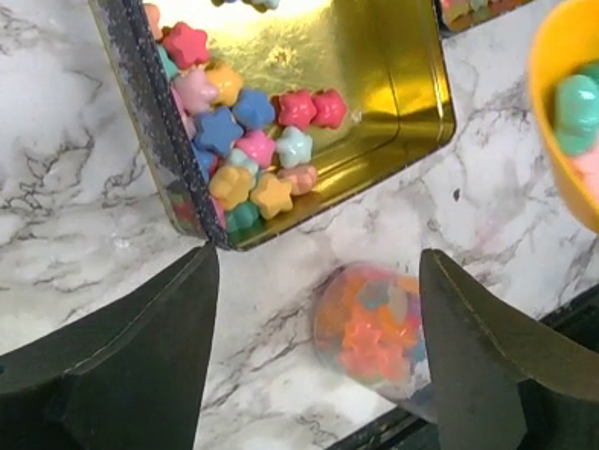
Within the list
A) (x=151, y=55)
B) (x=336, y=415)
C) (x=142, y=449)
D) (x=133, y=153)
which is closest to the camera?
(x=142, y=449)

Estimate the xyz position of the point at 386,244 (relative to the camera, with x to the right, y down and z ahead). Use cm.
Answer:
(6.0, 1.3, 41.1)

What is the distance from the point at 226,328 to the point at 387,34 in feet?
0.66

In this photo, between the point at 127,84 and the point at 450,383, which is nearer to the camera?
the point at 450,383

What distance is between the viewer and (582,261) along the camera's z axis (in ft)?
1.87

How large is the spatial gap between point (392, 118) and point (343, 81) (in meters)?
0.04

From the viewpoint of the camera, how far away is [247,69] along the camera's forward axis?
32.5cm

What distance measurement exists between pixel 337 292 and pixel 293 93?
0.12 metres

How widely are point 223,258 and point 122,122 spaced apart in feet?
0.30

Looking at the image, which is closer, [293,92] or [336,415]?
[293,92]

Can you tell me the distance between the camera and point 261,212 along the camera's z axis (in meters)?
0.32

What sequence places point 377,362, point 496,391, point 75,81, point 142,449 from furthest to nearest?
point 377,362 → point 75,81 → point 142,449 → point 496,391

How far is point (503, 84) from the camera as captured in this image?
0.46 metres

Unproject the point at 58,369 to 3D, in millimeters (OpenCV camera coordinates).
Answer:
(-30, 18, 78)

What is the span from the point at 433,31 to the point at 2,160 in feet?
0.77

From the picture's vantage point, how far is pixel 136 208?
1.006 ft

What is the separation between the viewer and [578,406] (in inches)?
1.95

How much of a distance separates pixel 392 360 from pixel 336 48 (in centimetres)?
18.6

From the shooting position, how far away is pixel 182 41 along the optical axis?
287mm

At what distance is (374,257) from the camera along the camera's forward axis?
406 mm

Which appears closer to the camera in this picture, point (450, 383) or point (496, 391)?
point (496, 391)

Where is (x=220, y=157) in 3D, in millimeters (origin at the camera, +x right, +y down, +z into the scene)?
(-40, -34, 305)

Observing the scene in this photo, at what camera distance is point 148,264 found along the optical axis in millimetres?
315
